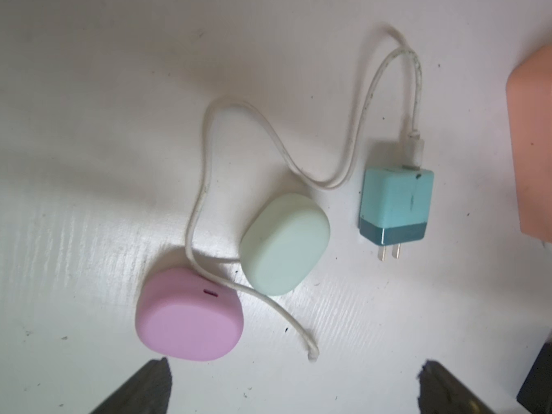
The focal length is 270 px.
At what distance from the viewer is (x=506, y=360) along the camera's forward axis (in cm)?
33.1

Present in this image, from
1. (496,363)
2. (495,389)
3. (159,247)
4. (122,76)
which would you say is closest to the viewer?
(122,76)

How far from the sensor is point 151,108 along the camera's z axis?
0.13 meters

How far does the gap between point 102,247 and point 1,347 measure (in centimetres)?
6.8

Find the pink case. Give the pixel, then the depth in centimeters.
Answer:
[188,319], 14.3 centimeters

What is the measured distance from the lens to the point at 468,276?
25.0 cm

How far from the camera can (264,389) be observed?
0.21m

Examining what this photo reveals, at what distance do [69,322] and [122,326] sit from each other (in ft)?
0.08

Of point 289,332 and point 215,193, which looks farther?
point 289,332

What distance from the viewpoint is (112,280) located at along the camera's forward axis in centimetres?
15.1

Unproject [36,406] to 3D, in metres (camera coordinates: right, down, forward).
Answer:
(-0.134, 0.105, 0.157)

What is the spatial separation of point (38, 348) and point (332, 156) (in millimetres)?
190

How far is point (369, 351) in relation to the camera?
0.24 metres

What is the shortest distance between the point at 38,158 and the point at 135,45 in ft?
0.20

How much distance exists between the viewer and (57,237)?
137 millimetres

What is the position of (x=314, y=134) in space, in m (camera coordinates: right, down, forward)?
(0.024, -0.040, 0.162)

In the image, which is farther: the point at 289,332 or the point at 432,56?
the point at 289,332

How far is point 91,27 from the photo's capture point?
0.12m
